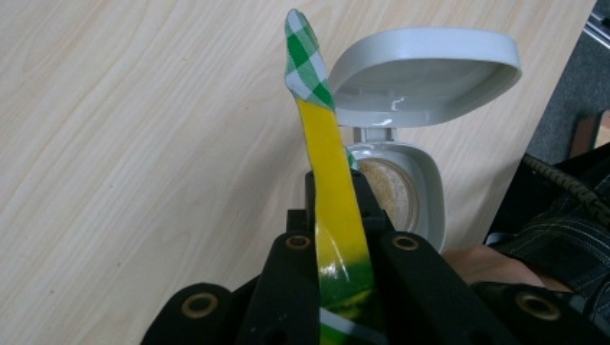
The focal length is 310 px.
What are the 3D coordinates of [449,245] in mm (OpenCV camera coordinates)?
(134, 67, 288)

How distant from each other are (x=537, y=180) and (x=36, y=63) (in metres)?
0.48

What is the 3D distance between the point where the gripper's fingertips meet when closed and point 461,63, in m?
0.08

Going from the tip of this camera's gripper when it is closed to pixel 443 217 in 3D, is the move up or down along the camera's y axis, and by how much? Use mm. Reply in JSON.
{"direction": "down", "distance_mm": 19}

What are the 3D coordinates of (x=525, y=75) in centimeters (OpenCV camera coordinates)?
(22.4, -9.9, 31.5)

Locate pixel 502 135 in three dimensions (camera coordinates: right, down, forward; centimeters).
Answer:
(19.4, -3.6, 30.5)

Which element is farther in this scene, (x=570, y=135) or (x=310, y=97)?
(x=570, y=135)

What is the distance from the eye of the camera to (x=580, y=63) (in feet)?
3.53

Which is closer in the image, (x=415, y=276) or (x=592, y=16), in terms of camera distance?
(x=415, y=276)

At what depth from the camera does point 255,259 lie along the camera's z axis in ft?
0.87

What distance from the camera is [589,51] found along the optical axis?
108.3 centimetres

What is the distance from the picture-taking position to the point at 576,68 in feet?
3.52

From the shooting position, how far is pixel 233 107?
27.6cm

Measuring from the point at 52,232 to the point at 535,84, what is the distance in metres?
0.46

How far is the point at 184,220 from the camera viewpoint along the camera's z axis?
261mm

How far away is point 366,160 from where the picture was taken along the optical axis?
196 millimetres

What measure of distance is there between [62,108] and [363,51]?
26.8 centimetres

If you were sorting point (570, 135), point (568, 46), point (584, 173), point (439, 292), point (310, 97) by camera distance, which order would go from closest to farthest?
point (439, 292) → point (310, 97) → point (584, 173) → point (568, 46) → point (570, 135)

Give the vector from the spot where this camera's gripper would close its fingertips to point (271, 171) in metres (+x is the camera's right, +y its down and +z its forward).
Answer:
(-0.039, -0.008, 0.160)

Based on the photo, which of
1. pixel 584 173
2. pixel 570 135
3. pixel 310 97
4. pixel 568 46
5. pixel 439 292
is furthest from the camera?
pixel 570 135

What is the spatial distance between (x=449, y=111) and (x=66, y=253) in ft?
0.97

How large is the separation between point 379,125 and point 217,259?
0.567ft

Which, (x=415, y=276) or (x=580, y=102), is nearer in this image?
(x=415, y=276)

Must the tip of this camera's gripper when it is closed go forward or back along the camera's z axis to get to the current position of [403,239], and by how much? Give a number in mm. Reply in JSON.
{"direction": "back", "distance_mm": 38}

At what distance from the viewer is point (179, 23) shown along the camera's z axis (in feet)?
0.91

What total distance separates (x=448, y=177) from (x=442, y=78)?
6.92 inches

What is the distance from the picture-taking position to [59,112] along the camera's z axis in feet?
0.85
